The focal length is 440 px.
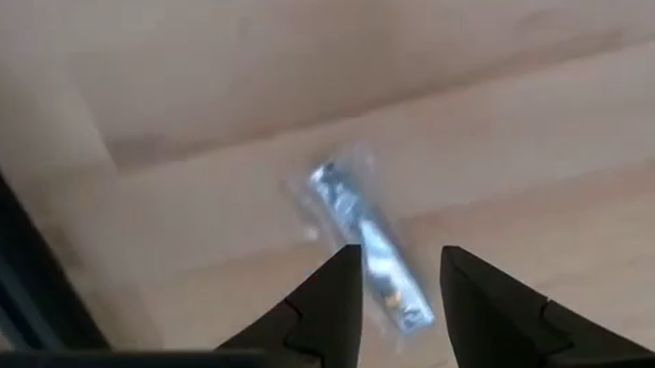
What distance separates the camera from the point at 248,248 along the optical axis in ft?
0.626

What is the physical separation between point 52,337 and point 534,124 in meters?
0.216

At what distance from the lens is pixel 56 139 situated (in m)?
0.176

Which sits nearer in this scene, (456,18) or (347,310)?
(347,310)

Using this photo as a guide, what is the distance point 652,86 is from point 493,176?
6.8cm

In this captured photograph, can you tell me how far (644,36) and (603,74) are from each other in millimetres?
18

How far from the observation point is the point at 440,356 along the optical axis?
0.210m

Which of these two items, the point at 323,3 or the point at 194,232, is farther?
the point at 194,232

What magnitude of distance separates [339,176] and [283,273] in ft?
0.173

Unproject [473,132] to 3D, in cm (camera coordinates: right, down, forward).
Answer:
(5.6, -2.0, 16.7)

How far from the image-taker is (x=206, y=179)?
0.179m

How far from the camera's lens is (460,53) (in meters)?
0.156

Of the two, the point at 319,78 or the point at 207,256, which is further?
the point at 207,256

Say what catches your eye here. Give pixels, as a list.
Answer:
- small clear-wrapped toiletry packet [354, 221]

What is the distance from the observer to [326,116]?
6.60 inches

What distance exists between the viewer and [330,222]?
184mm

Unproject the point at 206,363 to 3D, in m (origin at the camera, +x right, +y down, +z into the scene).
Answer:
(-0.010, 0.015, 0.036)

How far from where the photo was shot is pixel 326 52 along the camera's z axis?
0.521ft
